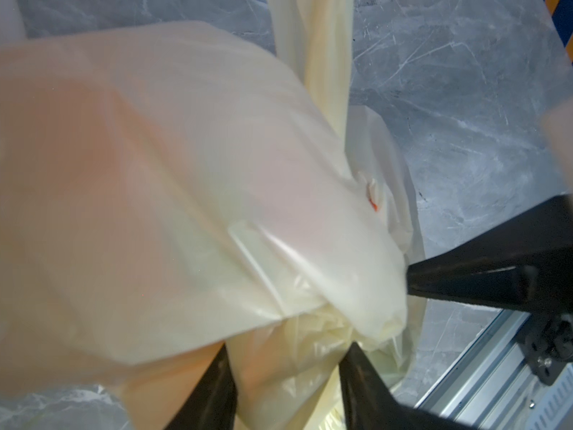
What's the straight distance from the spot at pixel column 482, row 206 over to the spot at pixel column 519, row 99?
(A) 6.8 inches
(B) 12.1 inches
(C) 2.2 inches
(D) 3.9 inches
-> (A) 6.8 inches
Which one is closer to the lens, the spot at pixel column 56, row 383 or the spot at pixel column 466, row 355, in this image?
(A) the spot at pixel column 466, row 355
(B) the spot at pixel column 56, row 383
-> (B) the spot at pixel column 56, row 383
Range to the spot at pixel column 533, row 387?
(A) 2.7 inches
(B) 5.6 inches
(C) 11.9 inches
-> (C) 11.9 inches
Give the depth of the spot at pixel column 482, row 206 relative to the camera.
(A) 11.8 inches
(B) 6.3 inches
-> (A) 11.8 inches
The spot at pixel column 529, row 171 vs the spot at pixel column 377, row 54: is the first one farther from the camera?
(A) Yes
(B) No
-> (A) Yes
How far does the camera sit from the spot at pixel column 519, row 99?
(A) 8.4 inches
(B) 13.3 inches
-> (B) 13.3 inches
